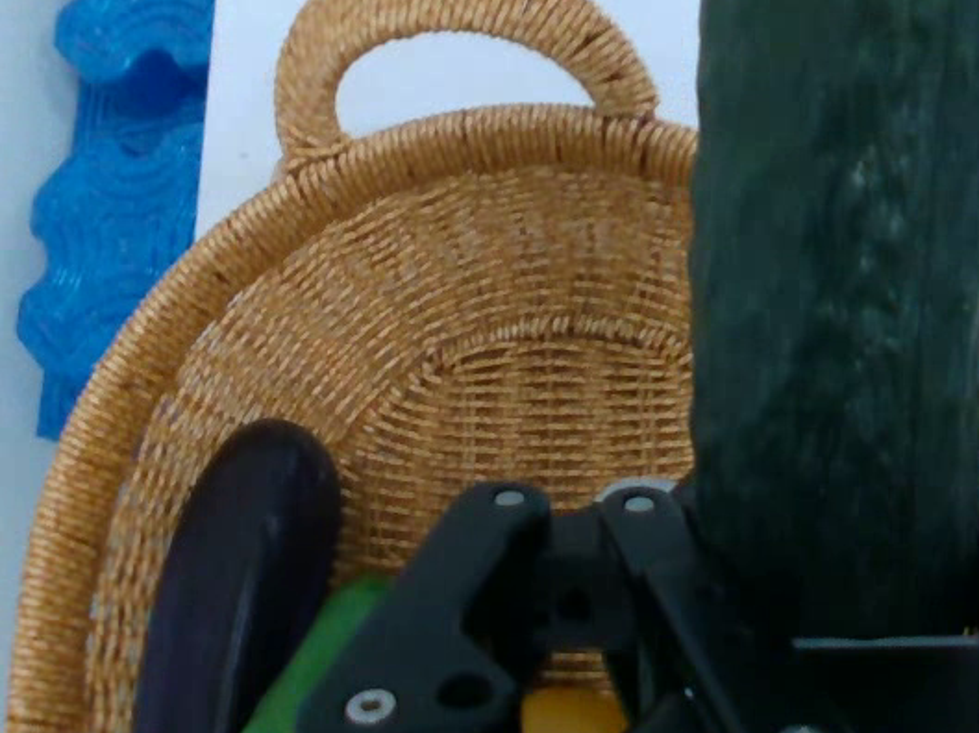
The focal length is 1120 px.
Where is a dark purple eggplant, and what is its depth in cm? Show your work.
Location: (230, 606)
Opposite edges: (158, 586), (304, 634)
Size in pixels = √((304 - 158)² + (634 - 586)²) = 154 px
Real size ≈ 4.5 cm
Depth = focal length × real size / size in pixels = 1120 × 4.5 / 154 = 32.7 cm
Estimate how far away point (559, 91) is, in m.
0.400
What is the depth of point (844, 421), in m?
0.123
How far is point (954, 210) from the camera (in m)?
0.119
